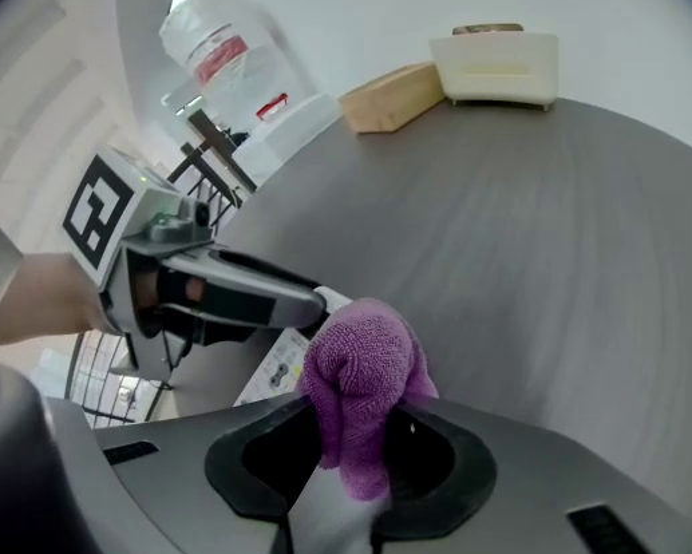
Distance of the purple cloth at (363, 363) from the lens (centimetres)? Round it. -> 8 centimetres
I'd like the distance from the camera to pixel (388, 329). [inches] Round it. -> 3 inches
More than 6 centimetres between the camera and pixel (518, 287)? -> yes
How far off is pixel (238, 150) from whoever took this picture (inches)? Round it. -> 22 inches
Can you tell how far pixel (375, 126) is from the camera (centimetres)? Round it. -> 33 centimetres
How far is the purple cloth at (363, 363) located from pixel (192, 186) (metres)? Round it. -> 3.25 metres
